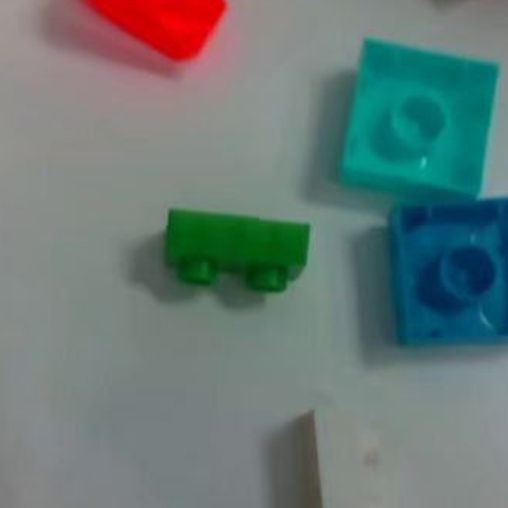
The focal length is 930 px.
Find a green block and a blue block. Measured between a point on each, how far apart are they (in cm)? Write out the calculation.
Green block: pixel (240, 246), depth: about 20.4 cm
Blue block: pixel (470, 270), depth: about 21.2 cm
Difference across the image: about 5.2 cm
Depth difference = 21.2 - 20.4 = 0.8 cm
Total distance = sqrt(difference across the image^2 + depth difference^2) = sqrt(5.2^2 + 0.8^2) = 5.3 cm
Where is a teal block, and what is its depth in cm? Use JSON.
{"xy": [421, 118], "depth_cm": 21.7}
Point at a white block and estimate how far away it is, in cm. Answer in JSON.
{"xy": [341, 485], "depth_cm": 19.6}
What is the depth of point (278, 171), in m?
0.22
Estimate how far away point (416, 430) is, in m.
0.21
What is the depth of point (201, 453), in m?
0.21
